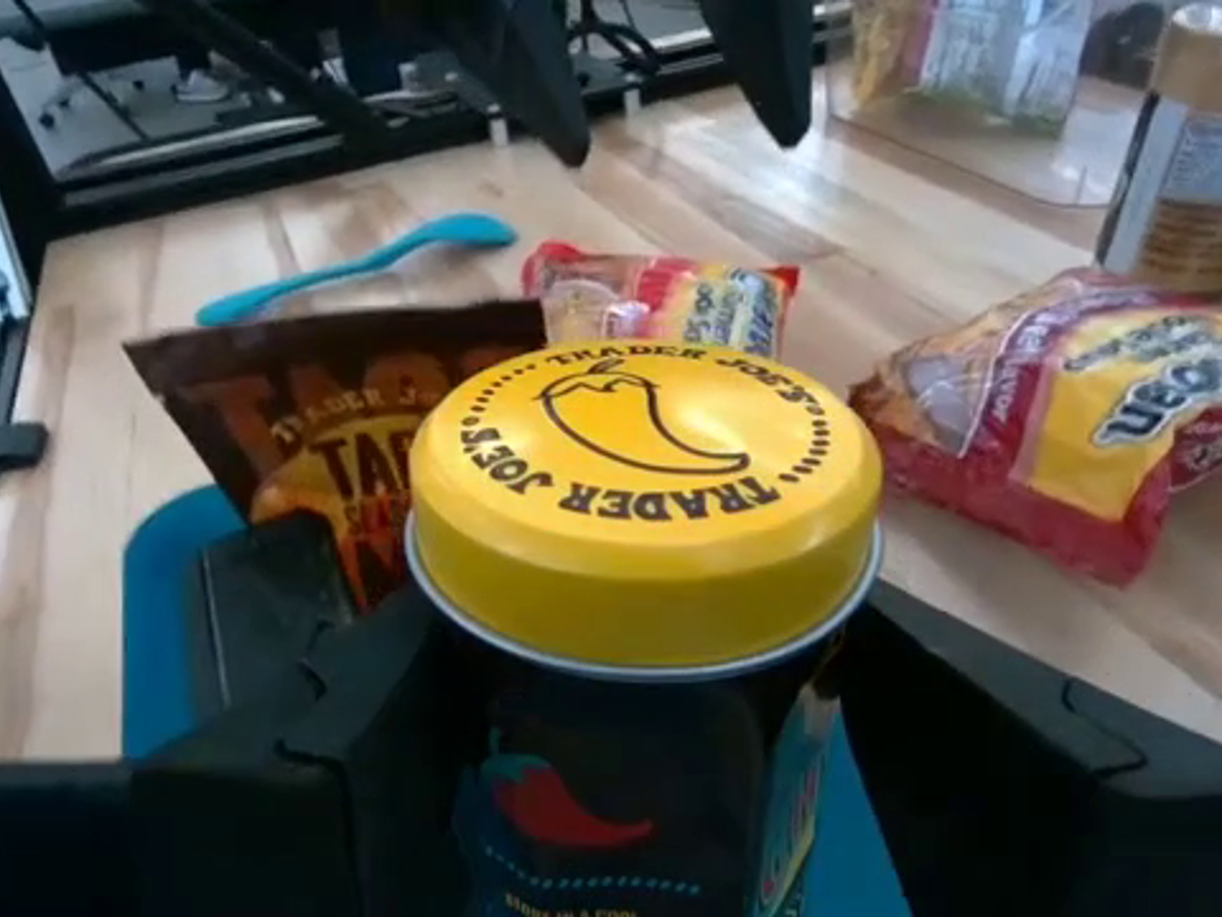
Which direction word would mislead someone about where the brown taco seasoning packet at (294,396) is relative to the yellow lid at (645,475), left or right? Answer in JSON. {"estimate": "right"}
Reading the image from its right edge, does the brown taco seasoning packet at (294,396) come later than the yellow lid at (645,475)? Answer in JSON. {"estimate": "yes"}
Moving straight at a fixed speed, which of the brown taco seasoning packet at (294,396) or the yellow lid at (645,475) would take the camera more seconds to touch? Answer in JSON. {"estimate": "the brown taco seasoning packet"}
